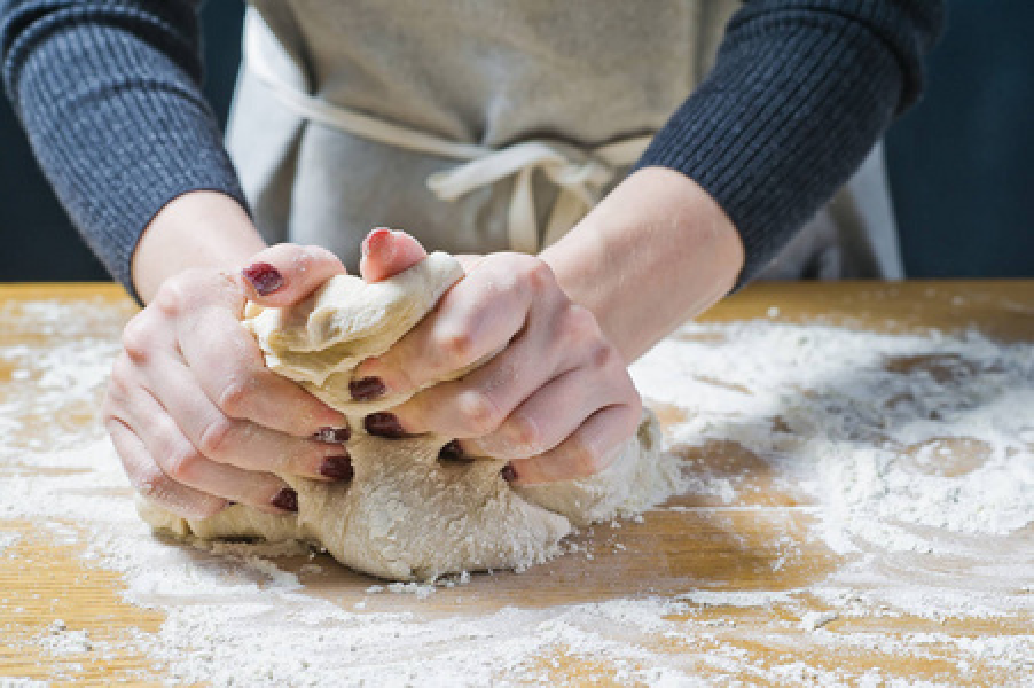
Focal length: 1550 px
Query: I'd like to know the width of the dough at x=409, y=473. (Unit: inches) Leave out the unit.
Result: 7
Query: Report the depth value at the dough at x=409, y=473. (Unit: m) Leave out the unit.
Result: 0.69
